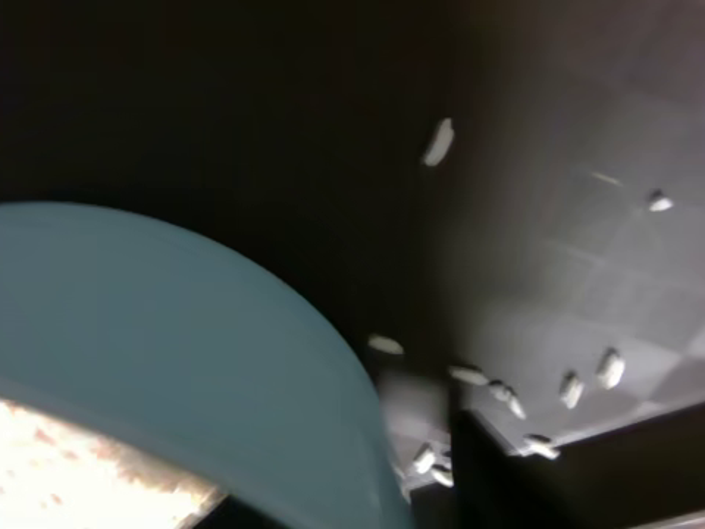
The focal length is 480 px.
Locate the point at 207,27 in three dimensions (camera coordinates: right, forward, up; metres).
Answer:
(-0.019, 0.063, 0.031)

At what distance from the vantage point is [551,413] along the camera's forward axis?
0.302ft

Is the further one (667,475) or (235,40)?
(667,475)

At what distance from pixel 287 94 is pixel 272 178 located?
0.041 feet

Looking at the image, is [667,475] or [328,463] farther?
[667,475]

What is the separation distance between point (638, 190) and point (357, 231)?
0.043 m

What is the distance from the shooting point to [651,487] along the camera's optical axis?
90mm

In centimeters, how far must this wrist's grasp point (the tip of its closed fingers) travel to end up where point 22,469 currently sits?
7.2

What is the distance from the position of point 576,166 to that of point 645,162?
1.0cm

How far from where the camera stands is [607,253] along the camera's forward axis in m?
0.074

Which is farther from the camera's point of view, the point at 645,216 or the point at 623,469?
the point at 623,469

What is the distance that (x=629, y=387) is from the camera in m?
0.088

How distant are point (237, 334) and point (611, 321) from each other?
0.206 ft

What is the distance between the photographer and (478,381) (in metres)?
0.089

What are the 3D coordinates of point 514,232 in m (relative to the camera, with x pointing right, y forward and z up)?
(0.026, 0.074, 0.005)

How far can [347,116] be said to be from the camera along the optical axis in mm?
67

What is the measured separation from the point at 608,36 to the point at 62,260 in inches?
2.99

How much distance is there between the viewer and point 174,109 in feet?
0.225

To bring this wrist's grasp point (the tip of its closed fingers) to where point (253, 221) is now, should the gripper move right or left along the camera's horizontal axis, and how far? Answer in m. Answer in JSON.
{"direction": "left", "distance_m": 0.021}

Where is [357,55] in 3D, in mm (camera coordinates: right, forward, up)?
(1, 63, 28)

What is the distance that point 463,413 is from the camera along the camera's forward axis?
0.088m

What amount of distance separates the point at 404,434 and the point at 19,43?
0.296 ft

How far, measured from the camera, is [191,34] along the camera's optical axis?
0.209 ft

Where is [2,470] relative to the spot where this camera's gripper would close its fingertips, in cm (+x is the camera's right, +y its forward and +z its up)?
(-7.6, 0.5, -0.8)
